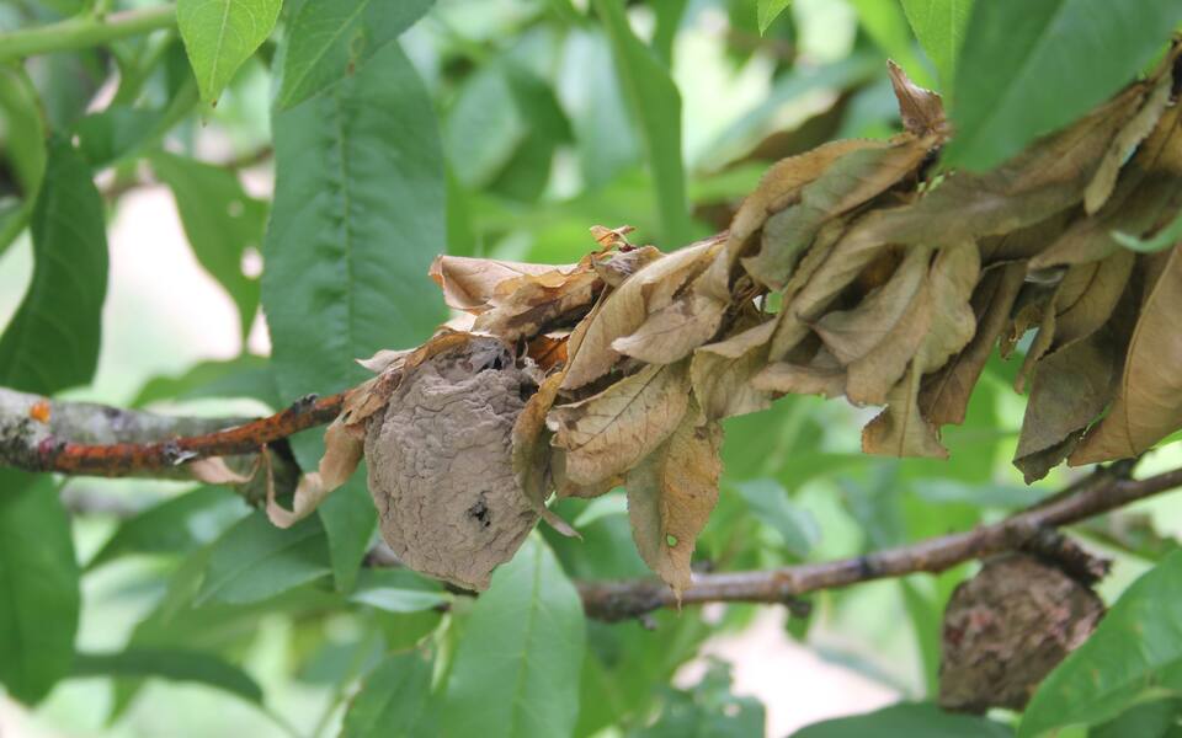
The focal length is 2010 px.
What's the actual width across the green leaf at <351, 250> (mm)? It's about 35mm across.
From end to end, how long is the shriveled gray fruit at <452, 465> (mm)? Approximately 37mm.
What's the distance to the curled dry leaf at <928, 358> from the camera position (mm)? About 303mm from the camera.
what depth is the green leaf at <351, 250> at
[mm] I'd say 421mm.
